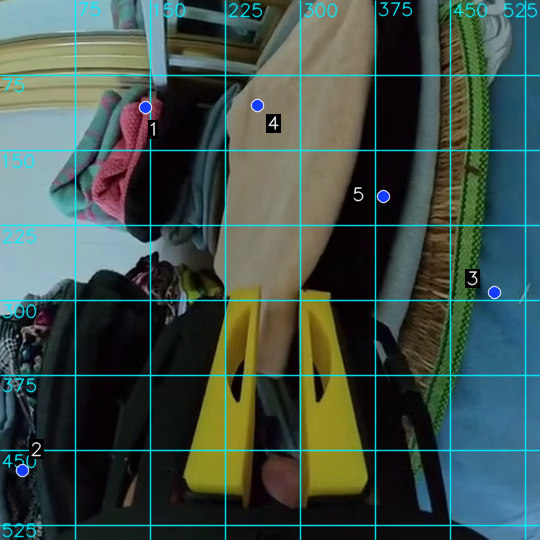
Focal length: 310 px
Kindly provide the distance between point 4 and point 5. approx. 0.242 metres
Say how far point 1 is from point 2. approx. 0.733 metres
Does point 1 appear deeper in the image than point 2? yep
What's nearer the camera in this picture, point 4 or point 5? point 5
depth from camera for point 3 approx. 0.155 metres
